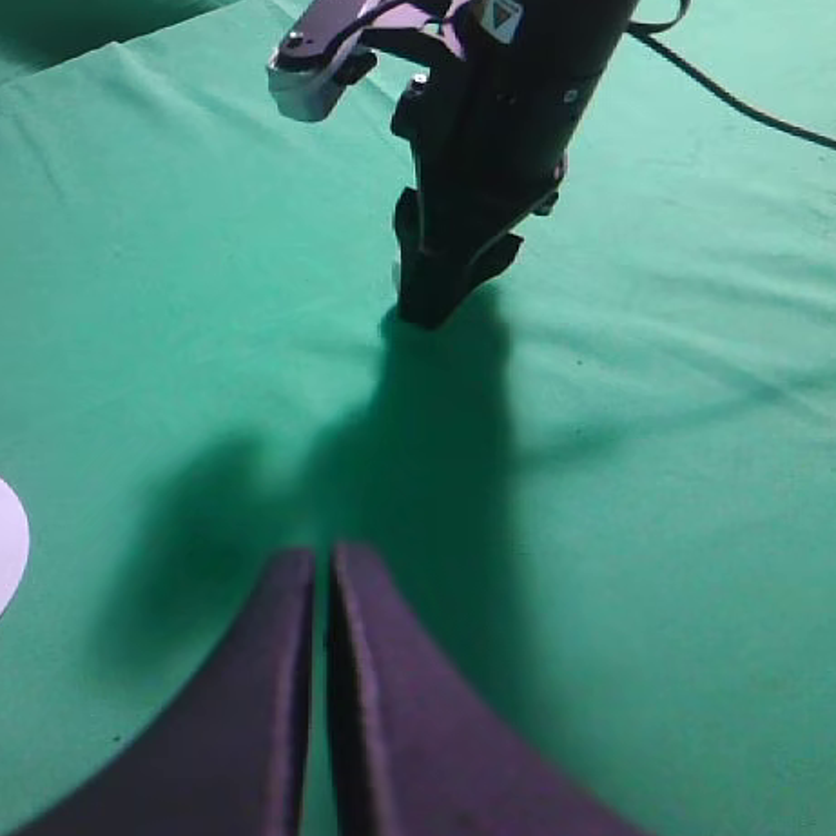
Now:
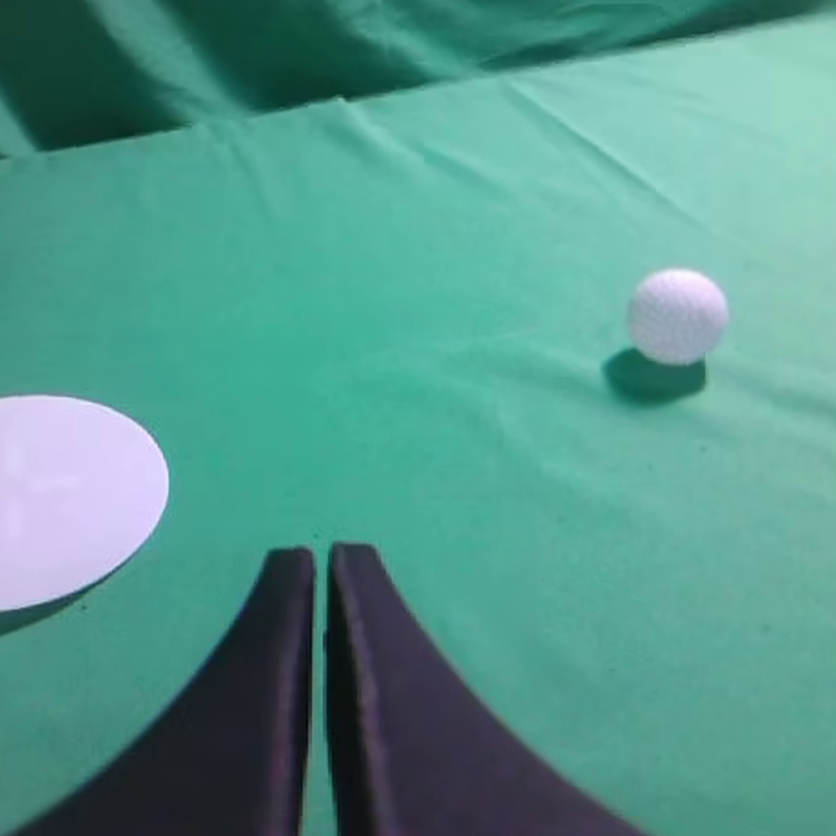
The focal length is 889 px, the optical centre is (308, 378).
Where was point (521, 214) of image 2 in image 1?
[305, 167]
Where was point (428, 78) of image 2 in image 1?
[198, 4]
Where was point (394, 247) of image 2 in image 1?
[194, 223]
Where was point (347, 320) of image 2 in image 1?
[162, 314]
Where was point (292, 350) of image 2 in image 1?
[117, 358]
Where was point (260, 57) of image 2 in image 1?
[21, 9]
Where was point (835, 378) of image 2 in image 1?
[573, 306]
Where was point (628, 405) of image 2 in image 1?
[412, 364]
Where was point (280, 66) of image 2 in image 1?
[44, 15]
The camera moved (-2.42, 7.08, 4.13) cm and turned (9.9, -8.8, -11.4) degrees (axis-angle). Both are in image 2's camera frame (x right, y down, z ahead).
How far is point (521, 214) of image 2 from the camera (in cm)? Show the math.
Match in image 1: (305, 167)
Lens distortion: small
With the camera's turn undone = (305, 167) rotated by (-9.9, 8.8, 11.4) degrees = (467, 339)
Parallax in y = 339 - 214 = 125 px
Pixels from centre = 339 - 378 = -39 px
Depth = (focal length * move down - pixels from centre * move ahead) / parallax = (889 * 7.08 - (-39) * 4.13) / 125 = (6294.12 - (-161.07)) / 125 = 6455.19 / 125 = 51.6 cm
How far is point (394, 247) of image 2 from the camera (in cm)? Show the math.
Match in image 1: (194, 223)
Lens distortion: small
With the camera's turn undone = (194, 223) rotated by (-9.9, 8.8, 11.4) degrees = (348, 372)
Parallax in y = 372 - 247 = 125 px
Pixels from centre = 372 - 378 = -6 px
Depth = (focal length * move down - pixels from centre * move ahead) / parallax = (889 * 7.08 - (-6) * 4.13) / 125 = (6294.12 - (-24.78)) / 125 = 6318.9 / 125 = 50.6 cm
